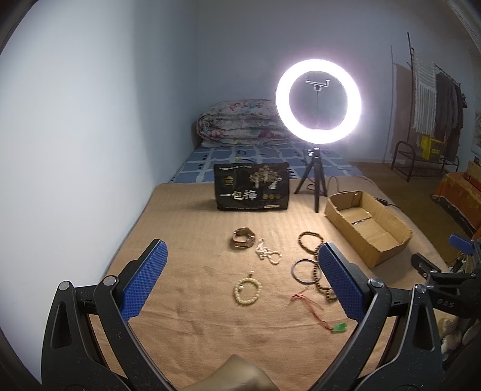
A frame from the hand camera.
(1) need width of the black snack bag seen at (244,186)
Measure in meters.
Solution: roughly 0.147 meters
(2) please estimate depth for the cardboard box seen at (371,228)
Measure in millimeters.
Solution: roughly 456 millimeters
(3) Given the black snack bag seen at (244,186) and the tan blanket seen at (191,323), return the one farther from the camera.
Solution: the black snack bag
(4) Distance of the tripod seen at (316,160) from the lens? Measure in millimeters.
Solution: roughly 563 millimeters
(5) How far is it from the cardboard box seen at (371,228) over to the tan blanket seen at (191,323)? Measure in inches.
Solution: roughly 21.4 inches
